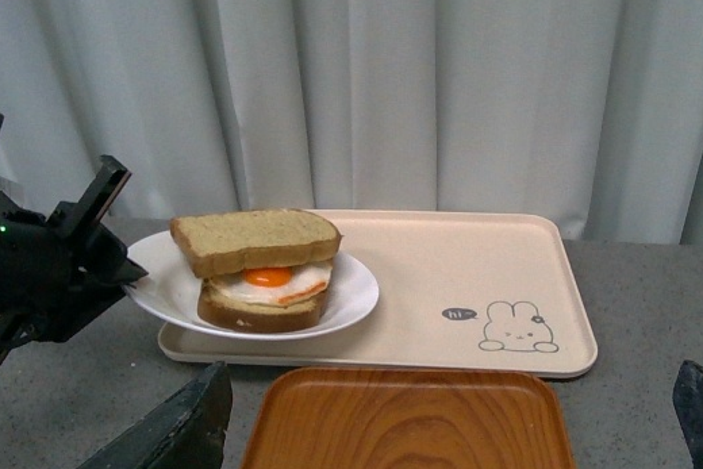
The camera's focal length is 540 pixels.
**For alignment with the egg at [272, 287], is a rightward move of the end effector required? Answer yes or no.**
no

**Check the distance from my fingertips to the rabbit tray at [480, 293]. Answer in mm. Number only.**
440

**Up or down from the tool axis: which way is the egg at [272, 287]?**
down

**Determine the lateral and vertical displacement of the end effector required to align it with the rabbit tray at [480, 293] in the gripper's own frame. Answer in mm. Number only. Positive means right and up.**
(72, -232)

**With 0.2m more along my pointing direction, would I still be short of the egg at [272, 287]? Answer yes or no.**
yes

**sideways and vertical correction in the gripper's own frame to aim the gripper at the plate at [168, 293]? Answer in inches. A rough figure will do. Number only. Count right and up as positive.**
(-8, -7)

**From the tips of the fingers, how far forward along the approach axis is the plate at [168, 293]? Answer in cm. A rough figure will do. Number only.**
29

